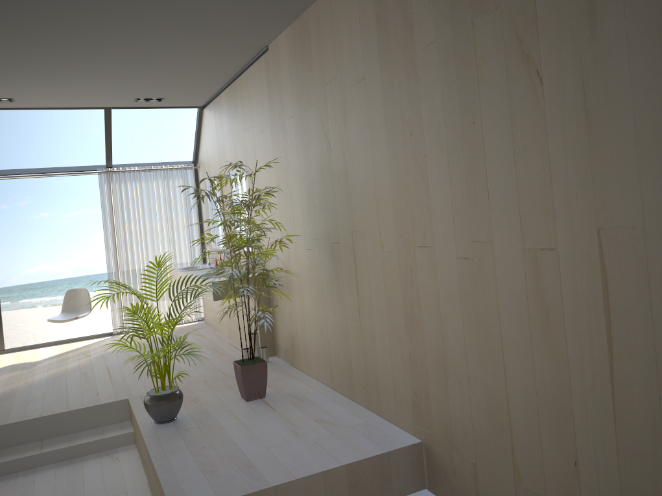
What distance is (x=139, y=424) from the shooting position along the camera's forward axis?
3948mm

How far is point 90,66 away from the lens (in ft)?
16.1

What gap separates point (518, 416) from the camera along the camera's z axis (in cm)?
251

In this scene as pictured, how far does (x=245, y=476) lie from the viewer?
9.88 feet

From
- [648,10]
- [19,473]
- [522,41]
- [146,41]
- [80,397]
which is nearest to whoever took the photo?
[648,10]

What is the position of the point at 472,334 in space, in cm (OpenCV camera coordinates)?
(66, 41, 273)

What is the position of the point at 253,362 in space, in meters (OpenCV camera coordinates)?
(-0.57, 0.83, 4.23)

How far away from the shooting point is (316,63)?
394 centimetres

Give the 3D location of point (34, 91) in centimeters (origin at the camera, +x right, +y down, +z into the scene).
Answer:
(-293, -154, 557)

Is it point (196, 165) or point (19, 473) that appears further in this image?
point (196, 165)

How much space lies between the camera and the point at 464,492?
2942 millimetres

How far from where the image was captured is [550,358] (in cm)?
230

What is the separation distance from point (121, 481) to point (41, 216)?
14344 mm

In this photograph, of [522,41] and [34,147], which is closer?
[522,41]

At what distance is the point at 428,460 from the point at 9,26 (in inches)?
151

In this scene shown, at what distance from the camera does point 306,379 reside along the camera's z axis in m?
4.62

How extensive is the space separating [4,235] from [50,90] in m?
11.9

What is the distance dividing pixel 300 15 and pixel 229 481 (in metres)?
3.09

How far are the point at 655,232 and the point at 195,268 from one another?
19.6 ft

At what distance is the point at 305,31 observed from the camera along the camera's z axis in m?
4.05

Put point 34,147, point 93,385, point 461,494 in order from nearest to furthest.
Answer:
1. point 461,494
2. point 93,385
3. point 34,147

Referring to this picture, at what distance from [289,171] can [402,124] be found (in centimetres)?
174
